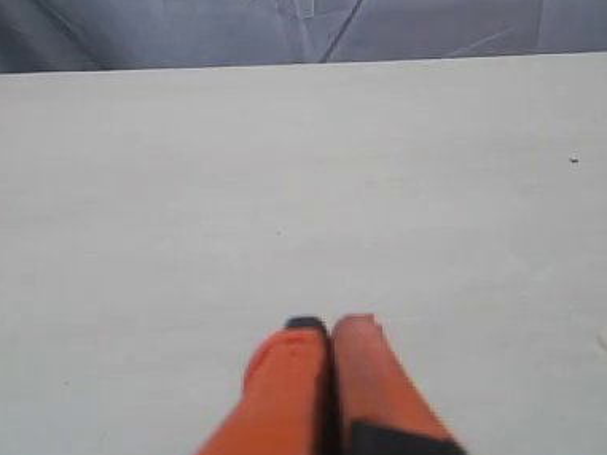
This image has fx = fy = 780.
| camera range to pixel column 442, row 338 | 39cm |
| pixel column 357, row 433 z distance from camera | 9cm |
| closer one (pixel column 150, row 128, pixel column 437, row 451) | pixel column 437, row 451 |
